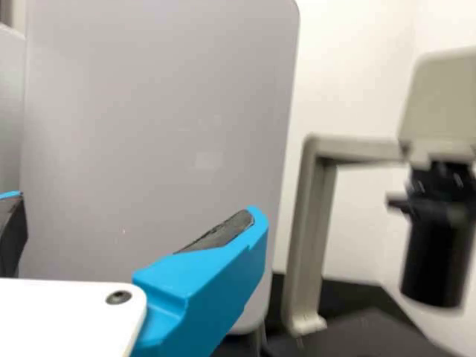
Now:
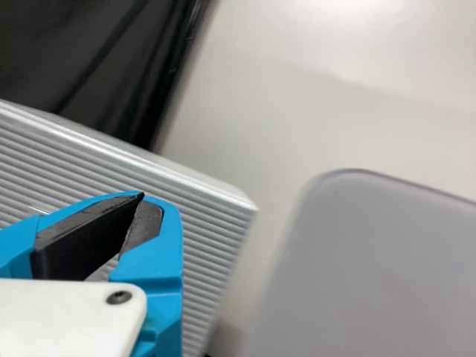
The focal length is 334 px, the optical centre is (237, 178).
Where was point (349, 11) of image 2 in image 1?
out of view
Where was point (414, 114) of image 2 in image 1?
out of view
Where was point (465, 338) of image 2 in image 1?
[157, 53]
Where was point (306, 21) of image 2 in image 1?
out of view
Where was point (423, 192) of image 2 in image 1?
out of view
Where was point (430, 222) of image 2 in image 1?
out of view
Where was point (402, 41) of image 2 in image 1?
out of view
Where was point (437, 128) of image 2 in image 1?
out of view
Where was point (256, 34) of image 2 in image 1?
out of view
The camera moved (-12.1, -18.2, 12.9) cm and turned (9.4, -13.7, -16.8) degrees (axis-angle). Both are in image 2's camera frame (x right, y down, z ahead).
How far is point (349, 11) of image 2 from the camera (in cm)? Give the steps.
Same point in image 1: out of view, so can't triangulate
Depth by eye ≈ 90.3 cm
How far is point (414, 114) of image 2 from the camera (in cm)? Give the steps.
Same point in image 1: out of view, so can't triangulate
Depth by eye ≈ 82.4 cm
